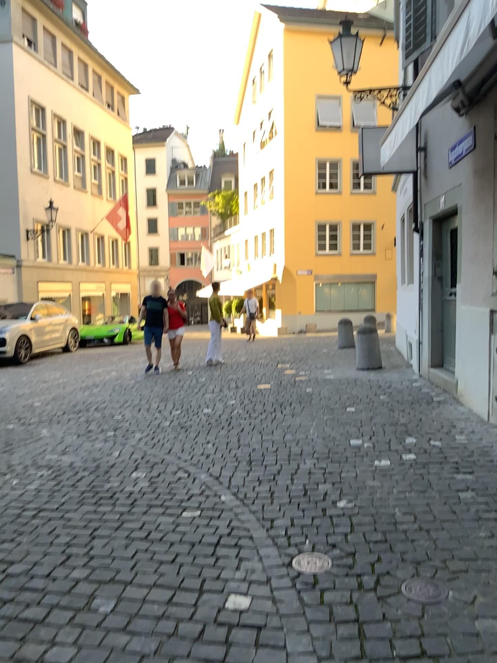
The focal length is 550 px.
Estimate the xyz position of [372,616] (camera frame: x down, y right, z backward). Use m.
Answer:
(1.12, 0.48, -2.12)

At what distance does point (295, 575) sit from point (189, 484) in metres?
1.30

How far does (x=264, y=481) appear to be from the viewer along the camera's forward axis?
3.63 m

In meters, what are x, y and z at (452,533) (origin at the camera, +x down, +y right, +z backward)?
(1.04, 1.02, -2.74)

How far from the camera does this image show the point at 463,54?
8.81ft

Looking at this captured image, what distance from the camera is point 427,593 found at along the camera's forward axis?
2.24m

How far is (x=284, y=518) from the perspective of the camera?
3061 millimetres

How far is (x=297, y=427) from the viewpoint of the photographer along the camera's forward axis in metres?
4.95

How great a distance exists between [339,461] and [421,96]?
2588 millimetres

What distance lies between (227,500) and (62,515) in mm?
952

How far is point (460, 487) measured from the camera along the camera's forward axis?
3320 mm

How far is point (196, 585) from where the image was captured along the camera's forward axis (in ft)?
7.76

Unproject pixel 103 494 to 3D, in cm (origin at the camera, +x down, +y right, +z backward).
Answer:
(106, -89, -342)

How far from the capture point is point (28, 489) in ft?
11.6

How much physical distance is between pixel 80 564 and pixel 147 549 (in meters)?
0.32

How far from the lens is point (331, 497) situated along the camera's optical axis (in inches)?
130
